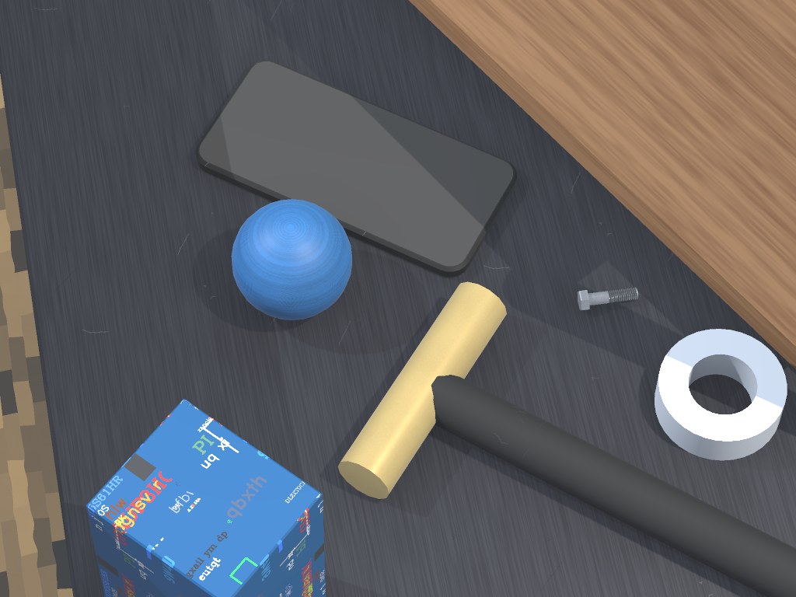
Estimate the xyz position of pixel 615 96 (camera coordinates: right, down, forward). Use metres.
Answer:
(0.108, -0.100, 1.252)

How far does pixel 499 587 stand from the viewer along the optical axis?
3.717ft

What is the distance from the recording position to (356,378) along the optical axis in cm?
118.7

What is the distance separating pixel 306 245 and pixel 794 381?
23.9 cm

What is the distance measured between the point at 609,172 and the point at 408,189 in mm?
98

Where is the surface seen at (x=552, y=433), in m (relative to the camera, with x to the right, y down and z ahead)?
(0.070, 0.061, 1.145)

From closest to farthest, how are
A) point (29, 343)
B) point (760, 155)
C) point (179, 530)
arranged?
point (179, 530), point (760, 155), point (29, 343)

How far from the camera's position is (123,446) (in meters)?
1.167

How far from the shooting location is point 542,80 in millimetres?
1257

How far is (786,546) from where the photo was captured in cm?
111.9

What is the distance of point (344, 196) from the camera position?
123.0cm

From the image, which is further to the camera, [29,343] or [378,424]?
[29,343]

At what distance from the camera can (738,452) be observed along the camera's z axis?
116.2 cm

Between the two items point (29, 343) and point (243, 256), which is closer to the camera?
point (243, 256)

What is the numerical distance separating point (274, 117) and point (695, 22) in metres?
0.218

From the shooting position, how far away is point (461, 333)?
1170 mm

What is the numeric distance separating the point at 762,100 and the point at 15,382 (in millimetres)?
907
